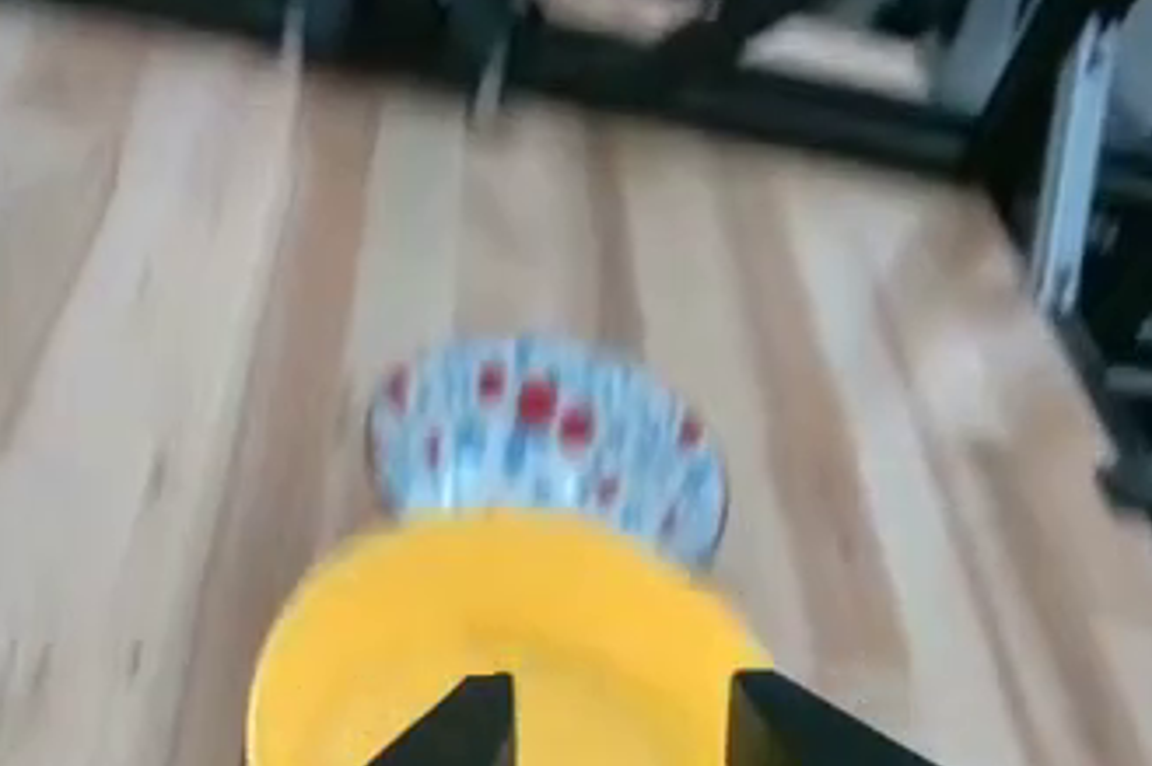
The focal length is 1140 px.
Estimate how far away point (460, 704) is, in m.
0.10
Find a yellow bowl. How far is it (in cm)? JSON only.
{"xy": [470, 592], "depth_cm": 26.8}
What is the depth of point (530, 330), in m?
0.50
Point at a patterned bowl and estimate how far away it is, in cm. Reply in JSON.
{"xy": [516, 421], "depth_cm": 41.0}
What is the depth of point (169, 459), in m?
0.41
